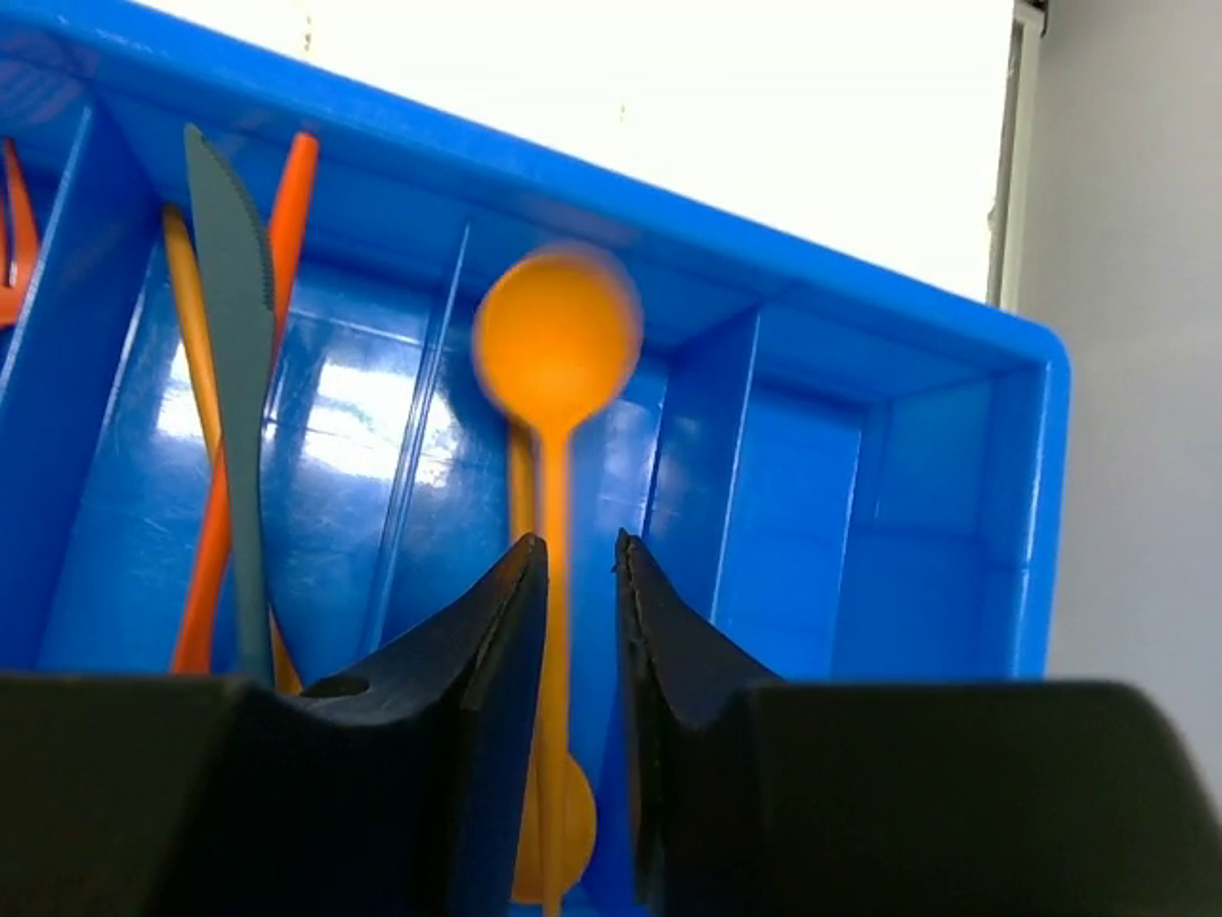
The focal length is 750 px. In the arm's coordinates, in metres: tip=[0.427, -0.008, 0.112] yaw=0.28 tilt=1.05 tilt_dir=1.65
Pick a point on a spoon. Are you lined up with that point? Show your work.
Spoon: pixel (558, 323)
Where the gripper would land if lowered straight down: (496, 556)
Gap right in the picture ≈ 0.004 m
Gap up in the picture ≈ 0.058 m
Picture right, in the arm's axes = (cos(yaw), sin(yaw)) = (cos(0.28), sin(0.28)) = (0.961, 0.276)
Picture up, in the arm's axes = (-sin(yaw), cos(yaw)) = (-0.276, 0.961)
Move = gap right × picture right + gap up × picture up = 0.004 × (0.961, 0.276) + 0.058 × (-0.276, 0.961) = (-0.012, 0.057) m
Goal = tip + move = (0.427, -0.008) + (-0.012, 0.057) = (0.415, 0.049) m
Length of the move = √((-0.012)² + 0.057²) = 0.058 m
Lined up (within 0.02 m)? 0.058 ≥ 0.02, so no
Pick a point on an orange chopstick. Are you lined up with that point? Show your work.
Orange chopstick: pixel (287, 230)
Where the gripper would land if lowered straight down: (496, 556)
Gap right in the picture ≈ -0.059 m
Gap up in the picture ≈ 0.068 m
Picture right, in the arm's axes = (cos(yaw), sin(yaw)) = (cos(0.28), sin(0.28)) = (0.961, 0.276)
Picture up, in the arm's axes = (-sin(yaw), cos(yaw)) = (-0.276, 0.961)
Move = gap right × picture right + gap up × picture up = -0.059 × (0.961, 0.276) + 0.068 × (-0.276, 0.961) = (-0.075, 0.049) m
Goal = tip + move = (0.427, -0.008) + (-0.075, 0.049) = (0.352, 0.041) m
Length of the move = √((-0.075)² + 0.049²) = 0.090 m
Lined up (within 0.02 m)? 0.090 ≥ 0.02, so no
